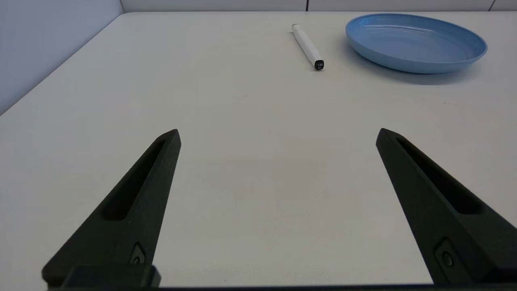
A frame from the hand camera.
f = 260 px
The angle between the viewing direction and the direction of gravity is 47°.
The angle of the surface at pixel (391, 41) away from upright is 87°.
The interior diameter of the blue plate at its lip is 19.1 centimetres.
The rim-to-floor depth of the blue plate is 2.3 centimetres.
